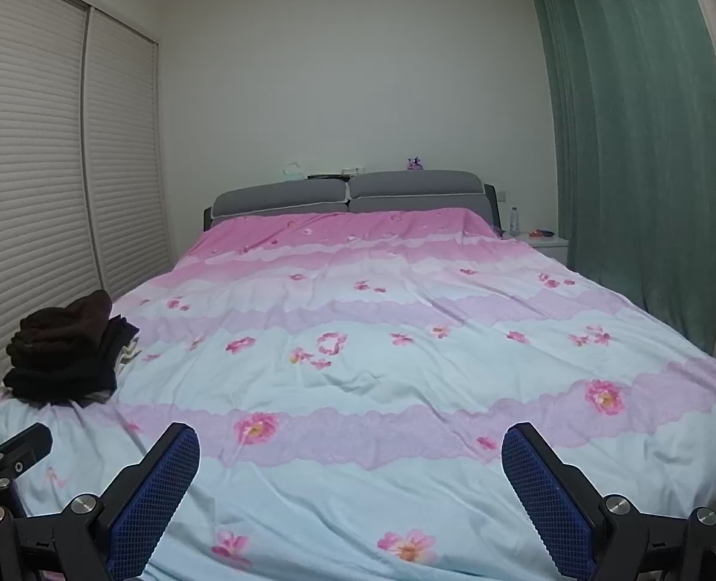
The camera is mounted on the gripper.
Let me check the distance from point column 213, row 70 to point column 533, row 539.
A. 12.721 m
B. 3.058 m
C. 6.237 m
B
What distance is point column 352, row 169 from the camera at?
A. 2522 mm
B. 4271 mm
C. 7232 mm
A
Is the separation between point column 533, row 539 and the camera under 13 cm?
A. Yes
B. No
B
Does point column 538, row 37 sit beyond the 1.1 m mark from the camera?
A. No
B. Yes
B
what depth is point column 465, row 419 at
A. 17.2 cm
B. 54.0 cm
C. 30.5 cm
B
